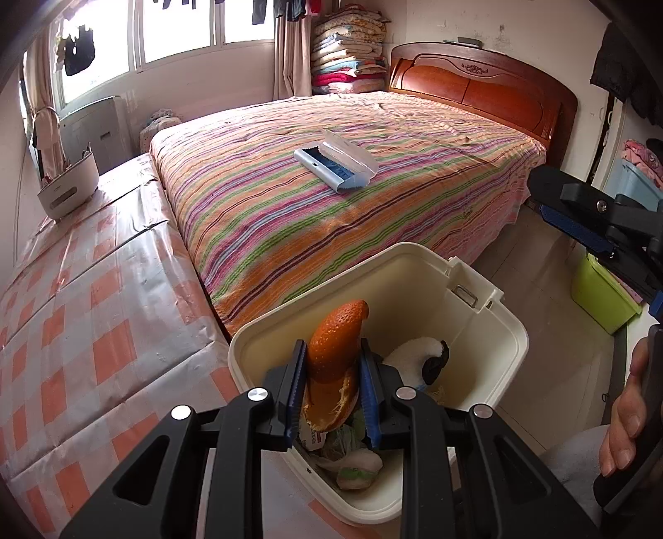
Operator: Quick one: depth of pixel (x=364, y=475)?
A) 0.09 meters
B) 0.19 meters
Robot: B
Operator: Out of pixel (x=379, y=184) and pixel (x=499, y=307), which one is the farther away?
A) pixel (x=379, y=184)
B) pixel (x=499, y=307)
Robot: A
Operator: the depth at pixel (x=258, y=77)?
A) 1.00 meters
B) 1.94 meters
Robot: B
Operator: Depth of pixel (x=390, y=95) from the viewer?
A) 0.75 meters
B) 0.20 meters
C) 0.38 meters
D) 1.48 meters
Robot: D
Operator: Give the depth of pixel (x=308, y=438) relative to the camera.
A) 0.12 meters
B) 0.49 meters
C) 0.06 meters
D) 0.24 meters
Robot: D
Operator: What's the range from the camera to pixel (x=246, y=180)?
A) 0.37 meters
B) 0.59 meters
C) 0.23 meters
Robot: A
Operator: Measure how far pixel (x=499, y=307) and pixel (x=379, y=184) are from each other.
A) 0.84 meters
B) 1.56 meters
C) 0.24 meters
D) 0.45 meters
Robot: C
